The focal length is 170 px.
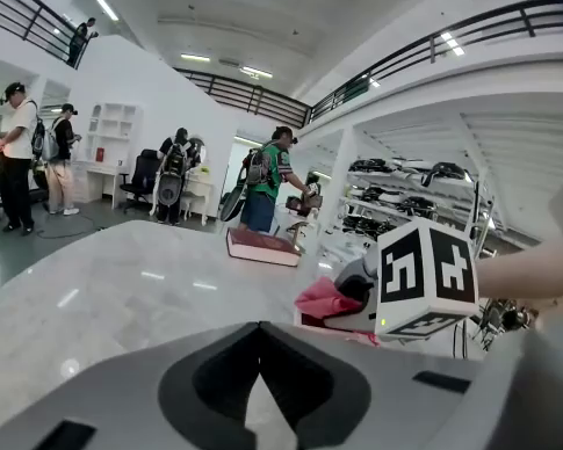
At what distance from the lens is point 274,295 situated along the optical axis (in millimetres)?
360

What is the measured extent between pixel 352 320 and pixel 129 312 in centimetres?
30.3

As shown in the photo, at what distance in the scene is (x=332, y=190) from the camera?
2.980 m

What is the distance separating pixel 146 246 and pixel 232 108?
209.75 inches

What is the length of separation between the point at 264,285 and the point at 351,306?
221 mm

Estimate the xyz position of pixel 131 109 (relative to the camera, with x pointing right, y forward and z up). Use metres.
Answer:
(-2.732, 2.303, 2.297)

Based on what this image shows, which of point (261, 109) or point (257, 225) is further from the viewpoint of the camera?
point (261, 109)

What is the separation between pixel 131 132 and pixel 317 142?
4231 mm

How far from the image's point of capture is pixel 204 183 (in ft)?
9.435

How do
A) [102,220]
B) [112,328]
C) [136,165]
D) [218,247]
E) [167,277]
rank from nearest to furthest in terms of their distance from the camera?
[112,328], [167,277], [218,247], [102,220], [136,165]

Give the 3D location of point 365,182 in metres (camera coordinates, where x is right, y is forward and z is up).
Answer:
(1.440, 2.921, 0.732)

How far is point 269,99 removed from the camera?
4.614 m

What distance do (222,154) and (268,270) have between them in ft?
11.093

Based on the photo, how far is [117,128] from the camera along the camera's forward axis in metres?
2.284

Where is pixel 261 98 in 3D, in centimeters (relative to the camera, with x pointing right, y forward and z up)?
(-46.9, 451.5, 370.3)

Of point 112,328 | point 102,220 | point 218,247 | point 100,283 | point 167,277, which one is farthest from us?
point 102,220

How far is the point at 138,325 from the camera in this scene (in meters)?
0.163

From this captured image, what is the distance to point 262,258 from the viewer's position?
20.05 inches

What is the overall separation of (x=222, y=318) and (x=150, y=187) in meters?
3.503

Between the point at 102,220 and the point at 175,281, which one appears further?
the point at 102,220

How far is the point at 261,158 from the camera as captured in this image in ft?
5.601

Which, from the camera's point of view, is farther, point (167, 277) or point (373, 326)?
point (167, 277)

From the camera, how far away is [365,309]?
192mm
